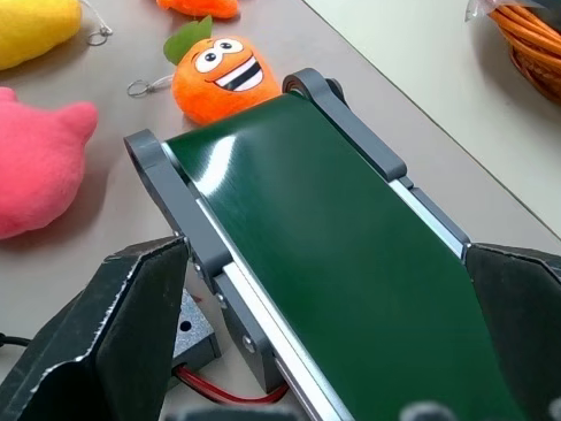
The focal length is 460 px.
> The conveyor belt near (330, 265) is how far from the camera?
19.0 cm
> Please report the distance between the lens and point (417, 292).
18.2 cm
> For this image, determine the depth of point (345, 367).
16.3 cm
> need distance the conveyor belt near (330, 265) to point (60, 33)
30.1 cm
